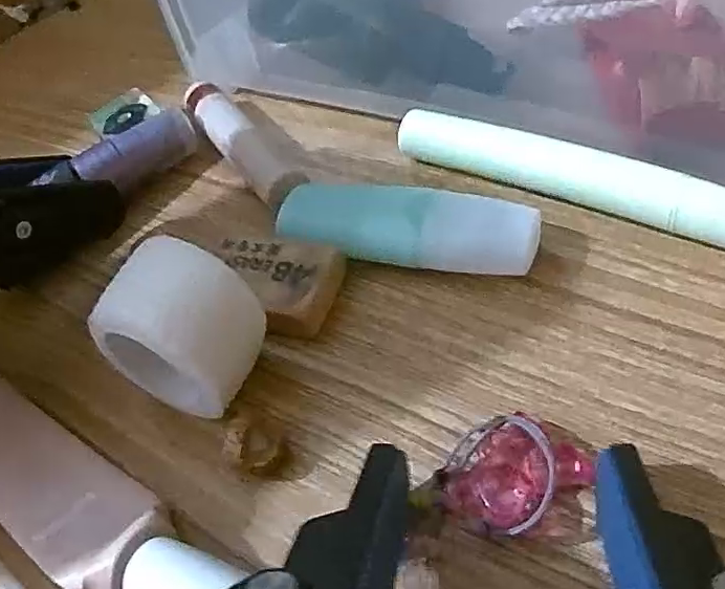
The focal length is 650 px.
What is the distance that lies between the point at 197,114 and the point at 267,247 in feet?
0.28

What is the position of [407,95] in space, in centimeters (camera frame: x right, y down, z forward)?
(1.3, -6.4, 20.4)

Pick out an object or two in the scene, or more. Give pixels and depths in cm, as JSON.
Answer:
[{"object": "light pink charm", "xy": [514, 481], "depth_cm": 12.5}]

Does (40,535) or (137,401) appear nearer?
(40,535)

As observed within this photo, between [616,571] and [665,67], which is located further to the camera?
[665,67]

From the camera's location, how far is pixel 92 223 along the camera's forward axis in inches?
7.74

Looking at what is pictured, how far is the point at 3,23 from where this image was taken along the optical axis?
43.9 cm

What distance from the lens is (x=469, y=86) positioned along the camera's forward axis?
0.18 metres

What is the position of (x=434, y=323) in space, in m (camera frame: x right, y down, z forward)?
(0.018, 0.007, 0.158)

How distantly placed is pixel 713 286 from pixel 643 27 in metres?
0.07

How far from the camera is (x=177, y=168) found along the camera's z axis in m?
0.23

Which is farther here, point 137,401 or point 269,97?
point 269,97

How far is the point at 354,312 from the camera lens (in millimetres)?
167

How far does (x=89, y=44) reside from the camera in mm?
350

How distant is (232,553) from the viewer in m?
0.13

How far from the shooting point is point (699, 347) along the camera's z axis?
0.444ft

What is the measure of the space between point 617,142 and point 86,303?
0.551ft

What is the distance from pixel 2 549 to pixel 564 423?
0.484 feet
